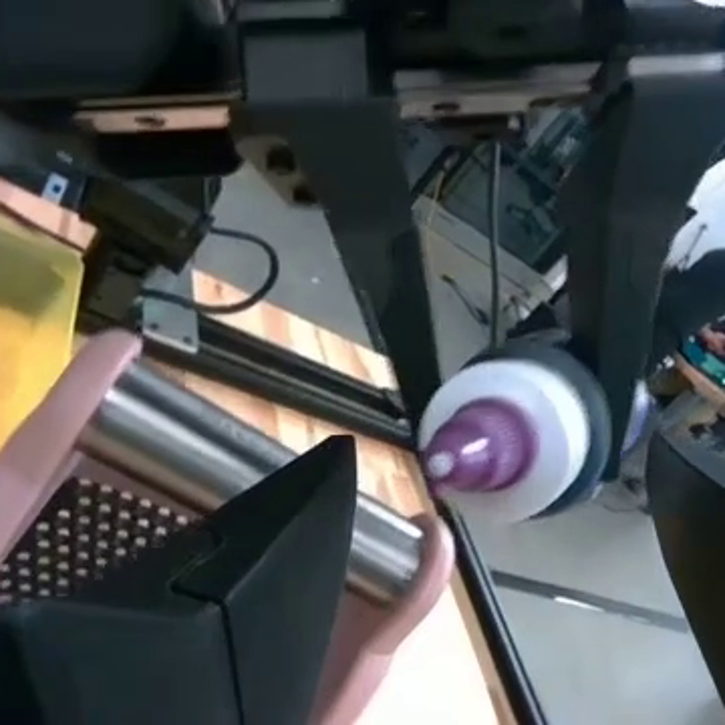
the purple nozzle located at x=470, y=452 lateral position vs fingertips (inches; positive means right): -0.3
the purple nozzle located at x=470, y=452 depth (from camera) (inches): 3.9
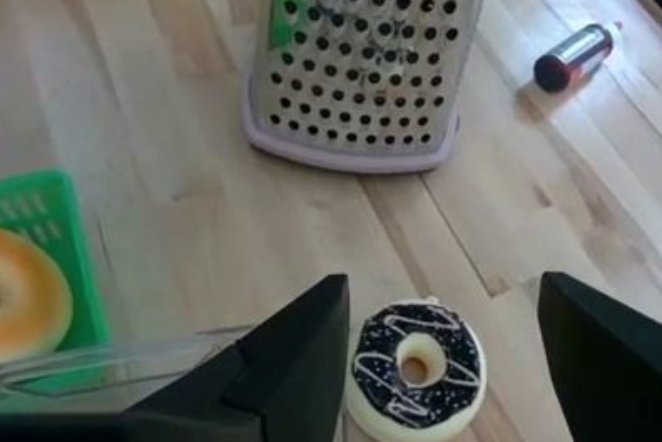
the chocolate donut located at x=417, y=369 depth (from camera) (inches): 12.2
